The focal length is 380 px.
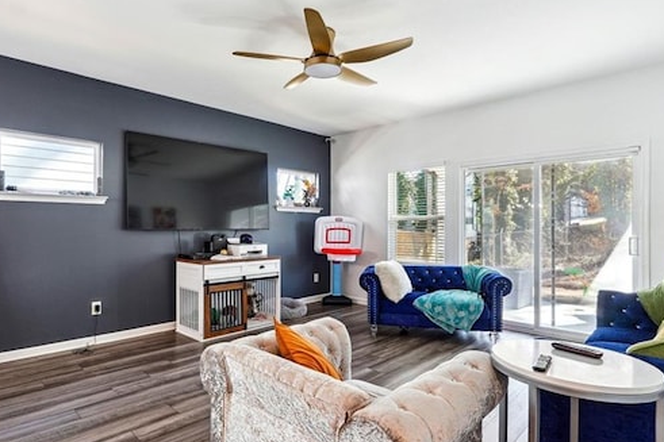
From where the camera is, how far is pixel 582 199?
421 cm

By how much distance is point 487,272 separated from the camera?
4204 millimetres

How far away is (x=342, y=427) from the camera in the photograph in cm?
106

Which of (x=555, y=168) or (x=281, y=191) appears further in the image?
(x=281, y=191)

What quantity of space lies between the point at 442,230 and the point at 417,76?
2.15 m

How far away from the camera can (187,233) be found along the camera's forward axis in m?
4.50

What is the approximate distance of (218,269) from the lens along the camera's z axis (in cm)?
409

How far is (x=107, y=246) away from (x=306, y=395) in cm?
350

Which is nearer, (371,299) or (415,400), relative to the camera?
(415,400)

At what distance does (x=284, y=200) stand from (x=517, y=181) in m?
3.07

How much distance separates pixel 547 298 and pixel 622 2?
115 inches

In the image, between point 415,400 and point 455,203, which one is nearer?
point 415,400

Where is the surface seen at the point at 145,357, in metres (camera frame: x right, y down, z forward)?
(-1.71, 1.25, 3.36)

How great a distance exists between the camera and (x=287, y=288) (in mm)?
5635

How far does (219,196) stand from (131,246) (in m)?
1.18

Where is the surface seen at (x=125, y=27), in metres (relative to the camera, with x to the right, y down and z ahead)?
(-1.56, -1.45, 2.81)

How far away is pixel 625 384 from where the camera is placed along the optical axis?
1.27 m

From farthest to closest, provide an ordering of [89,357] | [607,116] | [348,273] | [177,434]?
[348,273] → [607,116] → [89,357] → [177,434]

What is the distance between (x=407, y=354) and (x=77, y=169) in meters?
3.73

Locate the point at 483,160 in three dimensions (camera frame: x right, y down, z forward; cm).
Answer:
(184, -74, 478)

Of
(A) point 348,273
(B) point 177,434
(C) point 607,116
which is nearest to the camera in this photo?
(B) point 177,434

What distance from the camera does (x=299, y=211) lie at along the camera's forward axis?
19.0 feet

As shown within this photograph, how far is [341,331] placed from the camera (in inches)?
79.5
